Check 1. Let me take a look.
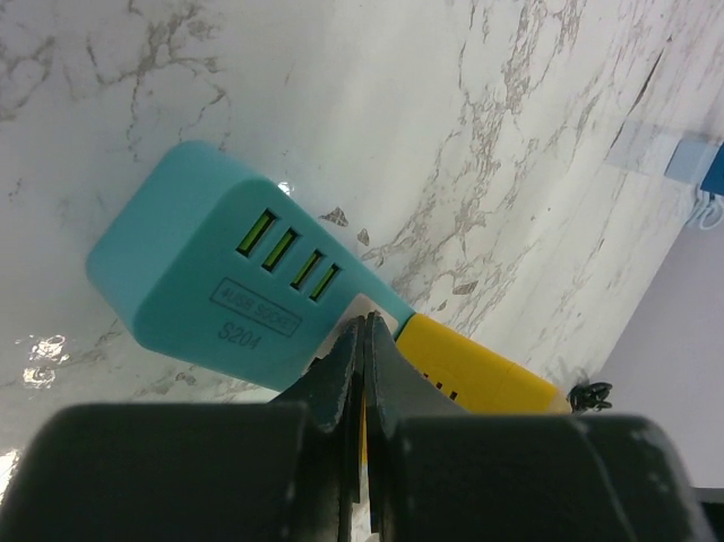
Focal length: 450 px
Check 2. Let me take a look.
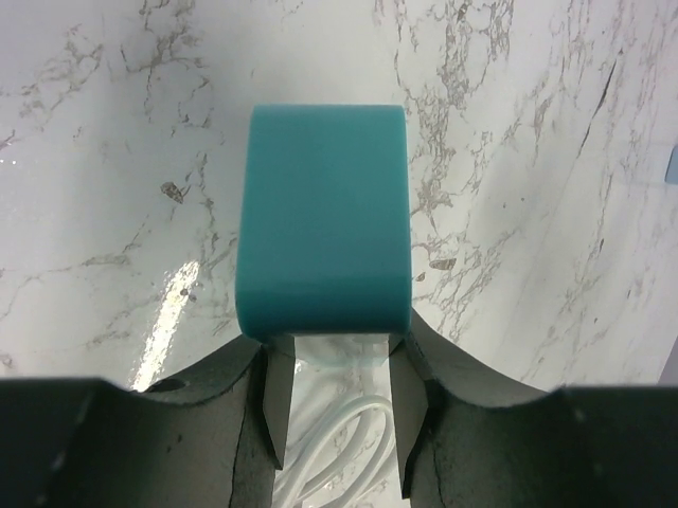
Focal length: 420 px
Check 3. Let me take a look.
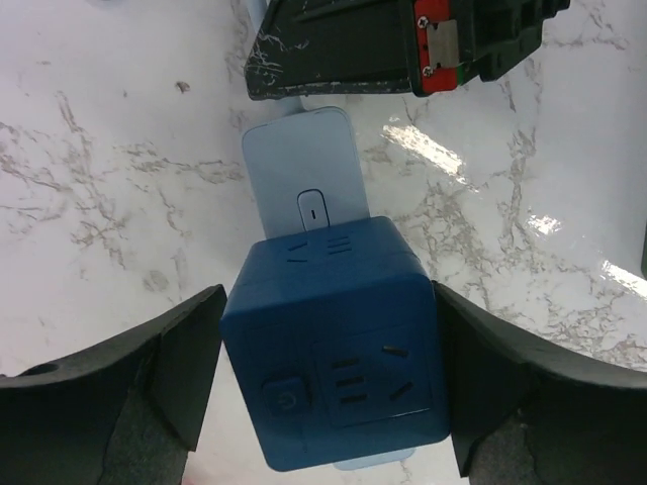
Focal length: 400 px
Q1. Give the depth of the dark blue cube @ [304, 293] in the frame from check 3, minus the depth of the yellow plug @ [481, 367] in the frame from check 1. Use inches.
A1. -2.1 in

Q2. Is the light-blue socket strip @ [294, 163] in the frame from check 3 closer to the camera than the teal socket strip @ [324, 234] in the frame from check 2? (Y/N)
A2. N

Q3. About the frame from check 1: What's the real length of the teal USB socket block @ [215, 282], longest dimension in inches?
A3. 2.7 in

